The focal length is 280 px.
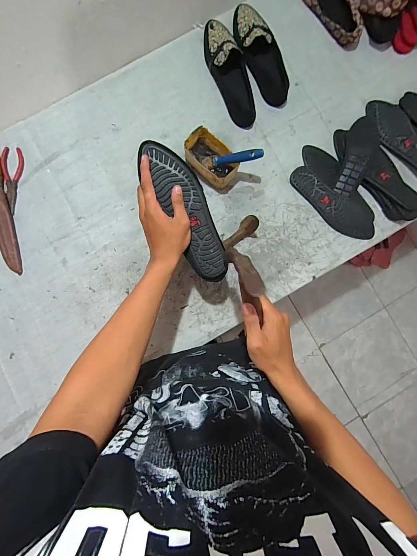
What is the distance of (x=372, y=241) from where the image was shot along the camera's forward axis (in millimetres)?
685

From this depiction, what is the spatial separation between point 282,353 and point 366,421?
4.507 feet

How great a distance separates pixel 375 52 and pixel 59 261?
96.2 cm

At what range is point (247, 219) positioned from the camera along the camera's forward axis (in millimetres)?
625

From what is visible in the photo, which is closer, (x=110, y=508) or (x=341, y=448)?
(x=110, y=508)

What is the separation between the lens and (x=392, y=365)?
146.4cm

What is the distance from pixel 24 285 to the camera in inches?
25.81

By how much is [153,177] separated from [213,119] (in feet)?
1.13

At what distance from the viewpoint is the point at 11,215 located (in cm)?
66.0

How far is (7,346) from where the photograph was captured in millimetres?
647

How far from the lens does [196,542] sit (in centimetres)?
18.2

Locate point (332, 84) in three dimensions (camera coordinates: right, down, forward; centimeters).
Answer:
(31.6, -49.5, 71.6)

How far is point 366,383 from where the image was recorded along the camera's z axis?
144.5 cm

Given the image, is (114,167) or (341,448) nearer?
(341,448)

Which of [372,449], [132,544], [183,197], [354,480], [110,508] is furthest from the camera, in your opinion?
[372,449]

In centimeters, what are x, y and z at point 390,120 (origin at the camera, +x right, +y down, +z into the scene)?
(45.3, -39.3, 69.8)

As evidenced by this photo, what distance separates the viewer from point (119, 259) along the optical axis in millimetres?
665

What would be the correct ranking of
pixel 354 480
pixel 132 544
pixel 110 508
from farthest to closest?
1. pixel 354 480
2. pixel 110 508
3. pixel 132 544

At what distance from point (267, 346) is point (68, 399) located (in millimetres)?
261

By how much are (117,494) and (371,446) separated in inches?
65.52

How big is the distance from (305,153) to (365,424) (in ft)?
4.59

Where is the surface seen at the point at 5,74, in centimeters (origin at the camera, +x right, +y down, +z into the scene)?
(-40.7, -40.9, 56.3)

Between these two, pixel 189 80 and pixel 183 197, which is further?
pixel 189 80
